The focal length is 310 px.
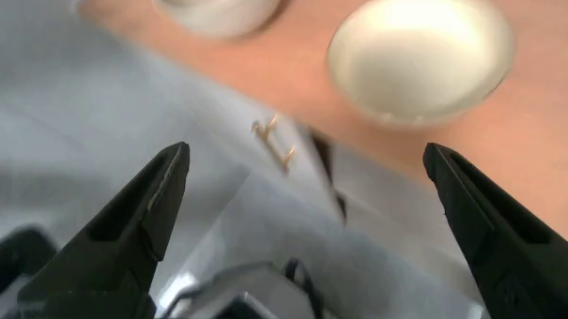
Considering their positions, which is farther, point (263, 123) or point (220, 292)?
point (220, 292)

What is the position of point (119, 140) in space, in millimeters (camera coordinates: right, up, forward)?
(-392, 46, 729)

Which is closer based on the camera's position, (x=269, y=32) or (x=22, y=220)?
(x=269, y=32)

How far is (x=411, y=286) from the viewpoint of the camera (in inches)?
33.39

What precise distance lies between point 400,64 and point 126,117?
63.8 centimetres

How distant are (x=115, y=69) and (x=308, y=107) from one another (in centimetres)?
52.1

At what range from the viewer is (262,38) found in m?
0.36

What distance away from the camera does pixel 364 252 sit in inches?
36.05

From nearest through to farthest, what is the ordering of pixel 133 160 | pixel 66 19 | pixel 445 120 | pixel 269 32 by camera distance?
pixel 445 120 → pixel 269 32 → pixel 66 19 → pixel 133 160

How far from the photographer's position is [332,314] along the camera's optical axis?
90.5cm

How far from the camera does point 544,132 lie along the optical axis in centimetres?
22.4

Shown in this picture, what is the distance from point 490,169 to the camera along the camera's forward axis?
225 millimetres

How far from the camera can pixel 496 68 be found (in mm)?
244

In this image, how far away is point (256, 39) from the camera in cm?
36.3

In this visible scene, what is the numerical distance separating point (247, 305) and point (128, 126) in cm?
59.6

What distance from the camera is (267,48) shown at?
13.92 inches

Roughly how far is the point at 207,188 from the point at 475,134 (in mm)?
916

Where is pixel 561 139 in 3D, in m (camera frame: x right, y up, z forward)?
(0.201, 0.015, 0.219)

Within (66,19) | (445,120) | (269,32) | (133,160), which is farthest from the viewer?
(133,160)

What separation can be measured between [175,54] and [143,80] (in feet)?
1.11

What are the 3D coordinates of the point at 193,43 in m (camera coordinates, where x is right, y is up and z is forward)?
(-0.119, 0.153, 0.402)

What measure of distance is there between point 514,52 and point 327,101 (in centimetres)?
16.0

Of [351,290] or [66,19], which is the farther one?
[351,290]
